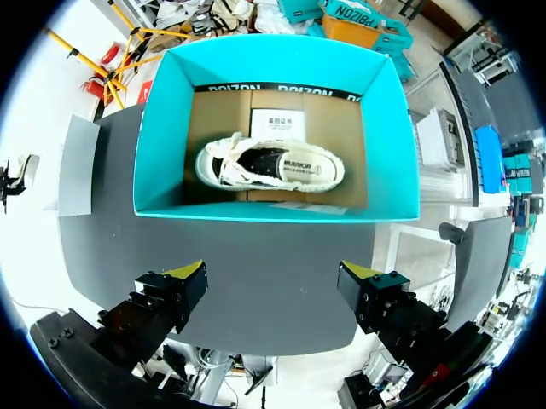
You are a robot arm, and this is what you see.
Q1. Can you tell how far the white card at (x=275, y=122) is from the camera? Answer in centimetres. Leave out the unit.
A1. 35

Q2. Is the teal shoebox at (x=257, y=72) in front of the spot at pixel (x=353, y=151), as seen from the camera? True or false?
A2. True

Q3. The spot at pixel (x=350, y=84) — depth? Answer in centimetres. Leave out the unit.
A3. 29

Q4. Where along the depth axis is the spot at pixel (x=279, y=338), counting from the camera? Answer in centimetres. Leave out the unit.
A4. 36

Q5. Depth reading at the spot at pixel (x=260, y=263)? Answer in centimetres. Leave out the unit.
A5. 35

